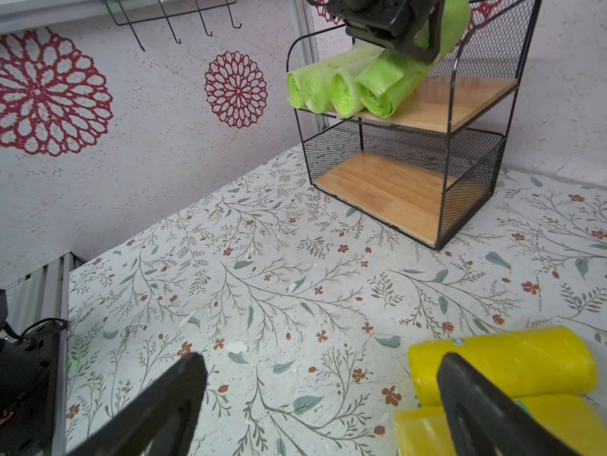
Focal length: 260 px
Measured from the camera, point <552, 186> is 39.0 cm away.
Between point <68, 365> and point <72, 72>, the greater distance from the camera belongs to point <72, 72>.
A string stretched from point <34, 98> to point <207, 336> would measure 51.9 cm.
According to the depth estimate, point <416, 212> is 40.4 cm from the camera.
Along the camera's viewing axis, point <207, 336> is 35.2 cm out.
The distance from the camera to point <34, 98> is 49.1 cm.
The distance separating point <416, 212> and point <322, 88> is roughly 23.0 cm.
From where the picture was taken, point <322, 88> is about 35.5 cm away.
